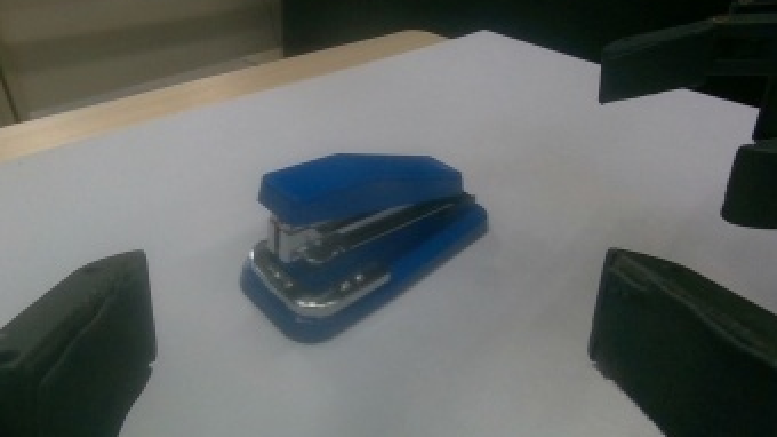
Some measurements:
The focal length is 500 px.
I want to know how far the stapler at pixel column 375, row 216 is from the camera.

approximately 9.0 inches

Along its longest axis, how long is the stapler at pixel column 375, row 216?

approximately 4.5 inches

